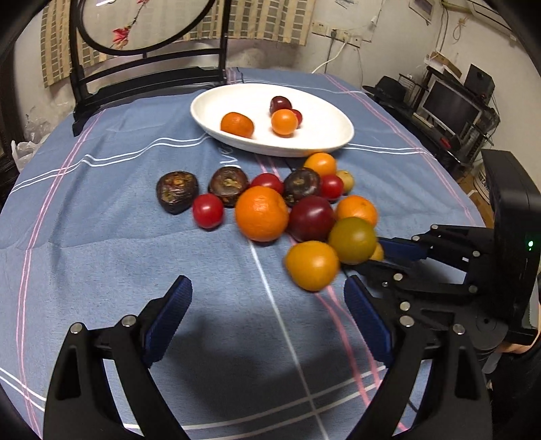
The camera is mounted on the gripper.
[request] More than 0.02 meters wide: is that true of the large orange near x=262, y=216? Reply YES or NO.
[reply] YES
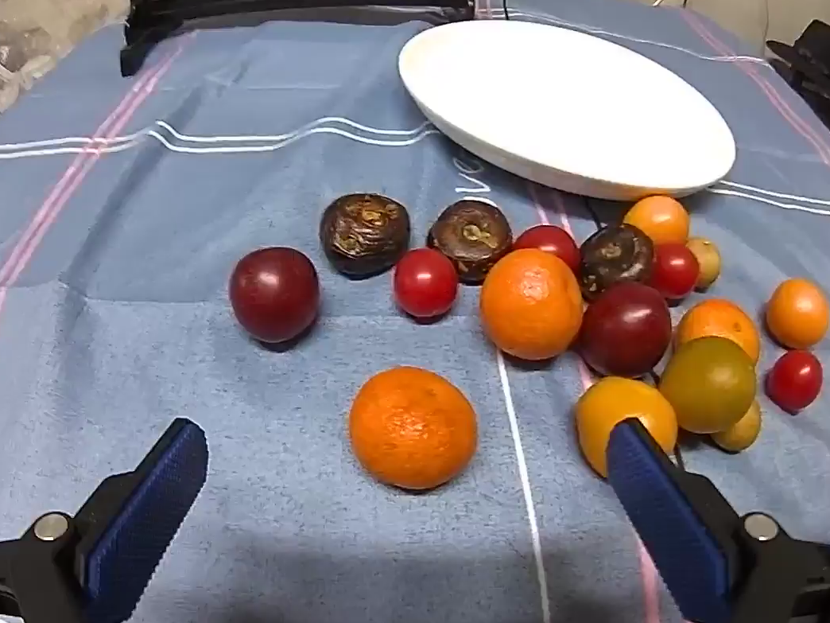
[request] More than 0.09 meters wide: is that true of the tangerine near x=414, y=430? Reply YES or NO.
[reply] NO
